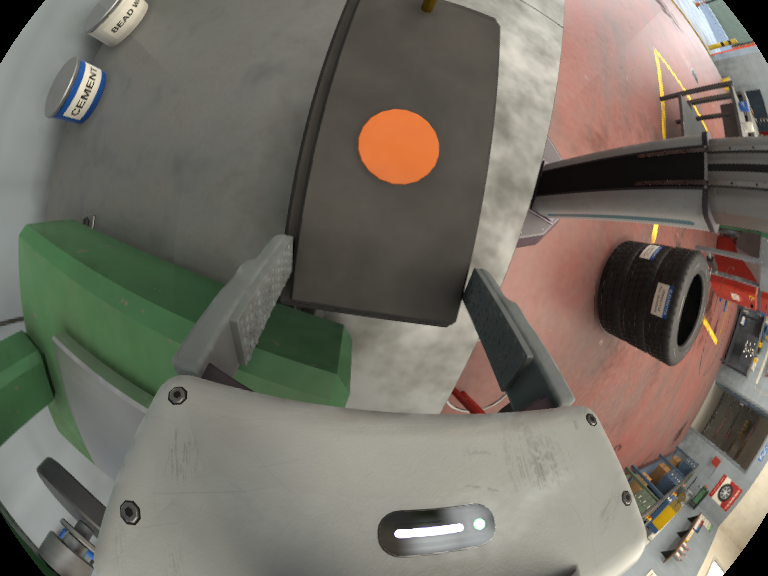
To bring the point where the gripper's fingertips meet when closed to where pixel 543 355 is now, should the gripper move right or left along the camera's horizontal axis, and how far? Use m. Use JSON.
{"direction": "right", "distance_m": 0.062}

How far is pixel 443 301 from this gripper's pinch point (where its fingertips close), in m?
0.040

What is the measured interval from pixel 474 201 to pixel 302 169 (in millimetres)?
98

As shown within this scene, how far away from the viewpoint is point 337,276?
14.3 centimetres

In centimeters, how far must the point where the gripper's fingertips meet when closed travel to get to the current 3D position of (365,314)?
3.1

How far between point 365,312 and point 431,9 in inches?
7.93

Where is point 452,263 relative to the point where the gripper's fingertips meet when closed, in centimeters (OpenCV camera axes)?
(3.9, -0.3, 0.2)

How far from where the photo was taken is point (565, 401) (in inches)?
2.73

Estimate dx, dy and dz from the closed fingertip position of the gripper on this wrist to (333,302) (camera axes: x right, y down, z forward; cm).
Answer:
(-2.8, 1.9, 0.0)

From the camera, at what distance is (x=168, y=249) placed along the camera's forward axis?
21.9 centimetres

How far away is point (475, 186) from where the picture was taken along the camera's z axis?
0.453 feet

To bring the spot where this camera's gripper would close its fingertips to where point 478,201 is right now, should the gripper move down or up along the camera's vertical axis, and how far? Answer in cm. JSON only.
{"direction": "up", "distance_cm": 3.8}

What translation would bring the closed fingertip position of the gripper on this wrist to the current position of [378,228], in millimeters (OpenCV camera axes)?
(-3, -21, -7)

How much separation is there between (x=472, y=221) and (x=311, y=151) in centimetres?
9.7

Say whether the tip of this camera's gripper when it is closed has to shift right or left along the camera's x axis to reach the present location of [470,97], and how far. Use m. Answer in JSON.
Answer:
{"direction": "right", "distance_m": 0.051}

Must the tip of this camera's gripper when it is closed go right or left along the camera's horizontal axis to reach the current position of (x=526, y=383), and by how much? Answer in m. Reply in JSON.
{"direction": "right", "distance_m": 0.055}

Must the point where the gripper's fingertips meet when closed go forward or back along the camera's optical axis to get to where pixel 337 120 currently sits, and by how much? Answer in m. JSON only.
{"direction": "back", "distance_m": 0.023}

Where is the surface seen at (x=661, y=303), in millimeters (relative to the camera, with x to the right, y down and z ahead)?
(1289, 72, 764)

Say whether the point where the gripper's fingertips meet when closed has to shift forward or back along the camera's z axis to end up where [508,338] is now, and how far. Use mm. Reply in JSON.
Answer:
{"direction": "back", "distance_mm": 44}

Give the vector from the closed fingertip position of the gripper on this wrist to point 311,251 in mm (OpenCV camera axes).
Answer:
(-38, -9, -7)
